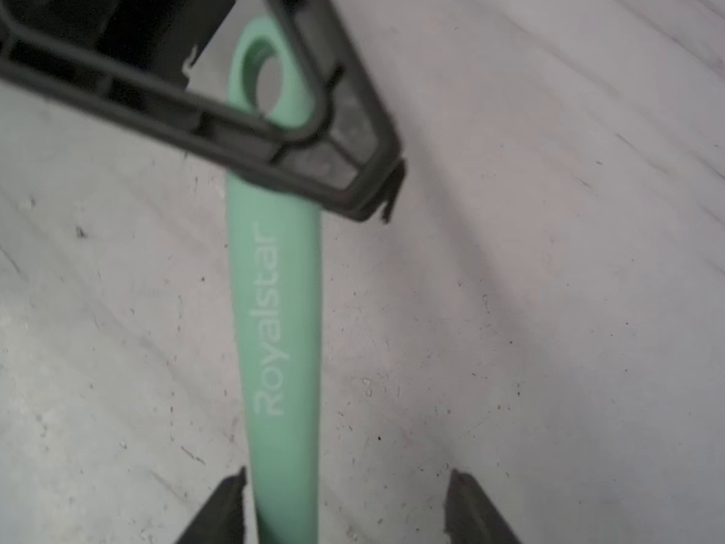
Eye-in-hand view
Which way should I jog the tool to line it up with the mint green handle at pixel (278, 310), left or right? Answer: Left, that's it.
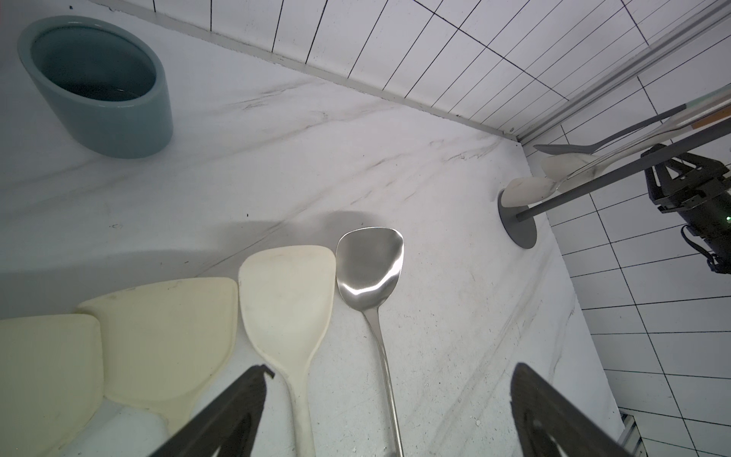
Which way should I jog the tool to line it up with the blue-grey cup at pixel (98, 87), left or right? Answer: Left, that's it.
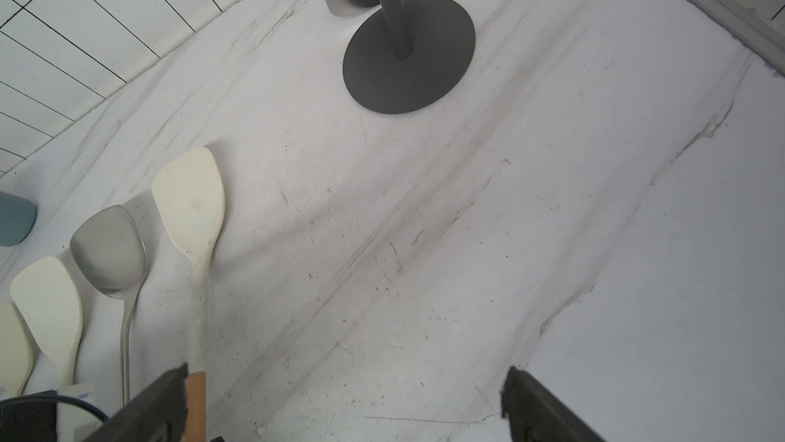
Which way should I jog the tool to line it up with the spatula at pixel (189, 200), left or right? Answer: Left, that's it.
